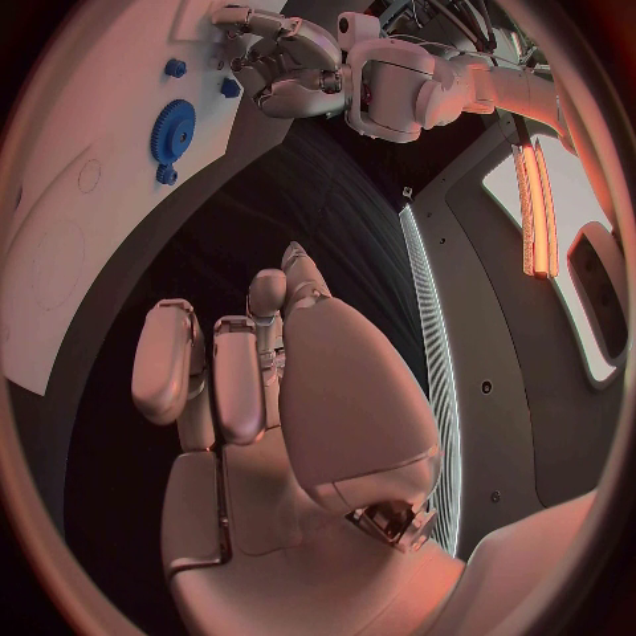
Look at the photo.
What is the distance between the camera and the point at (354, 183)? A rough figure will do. 182 cm or so.
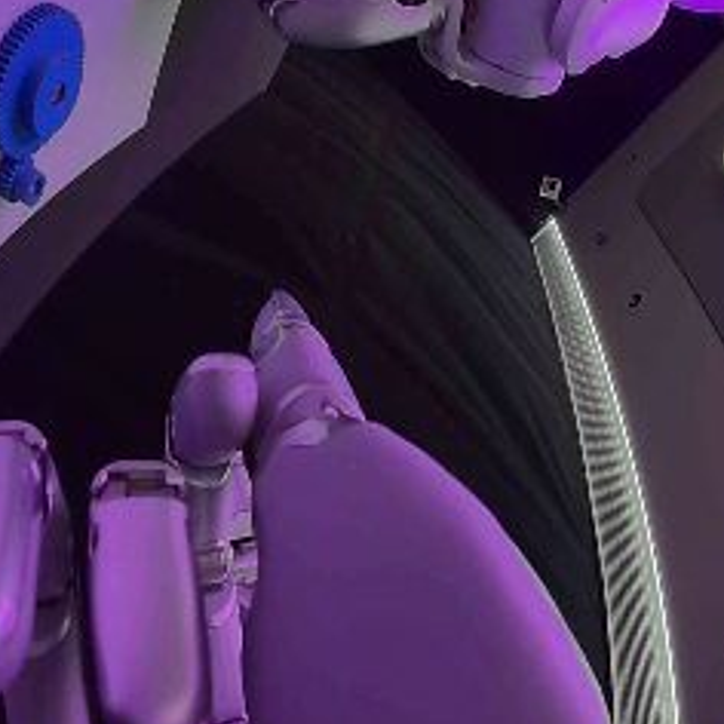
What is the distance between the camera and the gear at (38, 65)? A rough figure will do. 13 cm or so.
